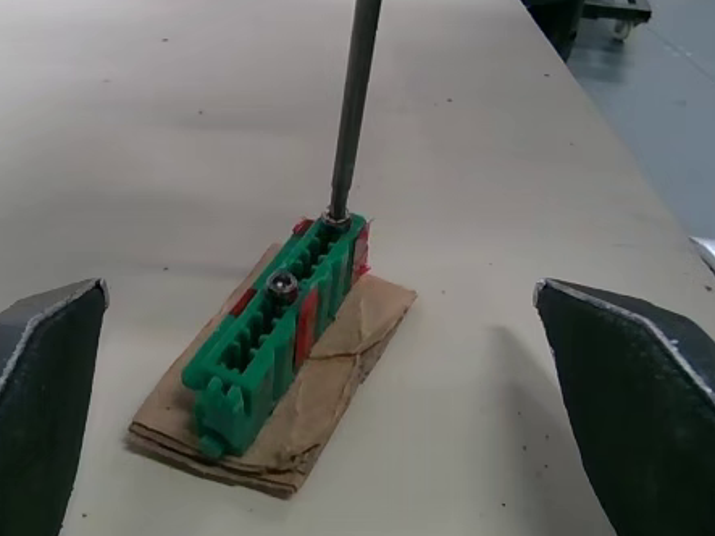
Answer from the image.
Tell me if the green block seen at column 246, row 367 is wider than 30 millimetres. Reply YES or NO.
NO
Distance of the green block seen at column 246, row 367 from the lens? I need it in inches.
3.7 inches
